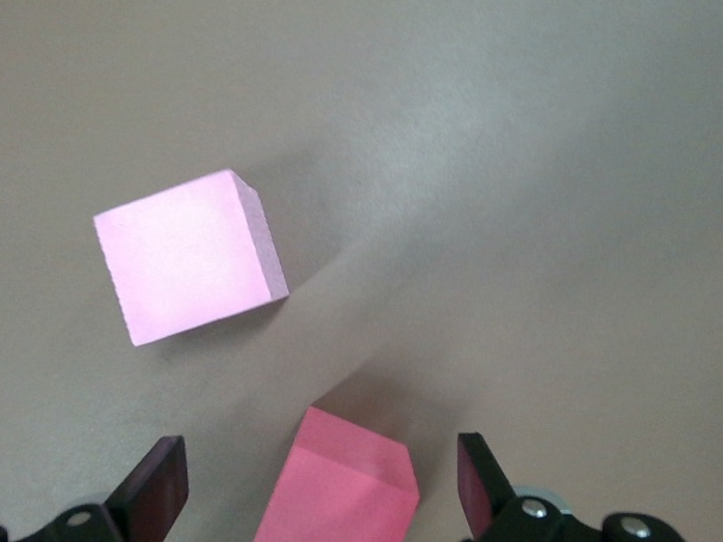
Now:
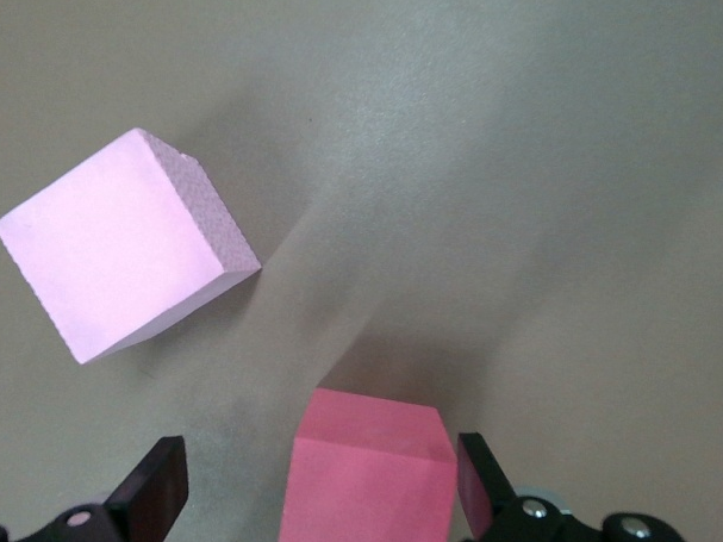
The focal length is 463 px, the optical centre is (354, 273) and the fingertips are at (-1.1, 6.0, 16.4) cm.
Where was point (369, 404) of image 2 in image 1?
[353, 430]
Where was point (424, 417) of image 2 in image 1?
[396, 450]
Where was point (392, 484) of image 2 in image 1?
[362, 504]
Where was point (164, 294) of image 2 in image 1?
[218, 307]
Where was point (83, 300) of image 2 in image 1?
[151, 296]
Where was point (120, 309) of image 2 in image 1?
[179, 309]
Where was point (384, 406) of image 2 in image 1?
[364, 435]
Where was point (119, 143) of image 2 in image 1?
[213, 178]
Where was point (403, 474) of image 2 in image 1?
[373, 496]
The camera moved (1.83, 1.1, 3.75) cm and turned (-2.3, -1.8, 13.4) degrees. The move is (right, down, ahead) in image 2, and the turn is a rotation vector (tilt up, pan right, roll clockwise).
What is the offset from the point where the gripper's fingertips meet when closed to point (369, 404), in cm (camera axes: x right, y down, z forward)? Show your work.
In image 1: (353, 430)
Lens distortion: small
With the camera's turn undone = (353, 430) rotated by (2.3, 1.8, -13.4) degrees = (401, 404)
Disparity in x = 401 - 369 = 32 px
Pixels from centre = 401 - 354 = 47 px
Depth = (focal length * move right - pixels from centre * move ahead) / disparity = (463 * 1.83 - 47 * 3.75) / 32 = (847.29 - 176.25) / 32 = 671.04 / 32 = 21.0 cm
Right of the camera = (x - centre x) * depth / focal length = (369 - 354) * 21.0 / 463 = 0.7 cm
Down from the camera = (y - centre y) * depth / focal length = (404 - 273) * 21.0 / 463 = 5.9 cm
Offset = (right, down, depth) - fingertips = (0.7, 5.9, 21.0) - (-1.1, 6.0, 16.4) = (1.8, -0.1, 4.6) cm
If I closed now, would that point be between the fingertips? no
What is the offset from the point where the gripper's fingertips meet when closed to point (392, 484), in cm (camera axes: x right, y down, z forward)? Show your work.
In image 1: (362, 504)
Lens distortion: small
With the camera's turn undone = (362, 504) rotated by (2.3, 1.8, -13.4) degrees = (427, 472)
Disparity in x = 427 - 392 = 35 px
Pixels from centre = 427 - 354 = 73 px
Depth = (focal length * move right - pixels from centre * move ahead) / disparity = (463 * 1.83 - 73 * 3.75) / 35 = (847.29 - 273.75) / 35 = 573.54 / 35 = 16.4 cm
Right of the camera = (x - centre x) * depth / focal length = (392 - 354) * 16.4 / 463 = 1.3 cm
Down from the camera = (y - centre y) * depth / focal length = (484 - 273) * 16.4 / 463 = 7.5 cm
Offset = (right, down, depth) - fingertips = (1.3, 7.5, 16.4) - (-1.1, 6.0, 16.4) = (2.4, 1.5, 0.0) cm
If I closed now, would that point be between the fingertips? maybe
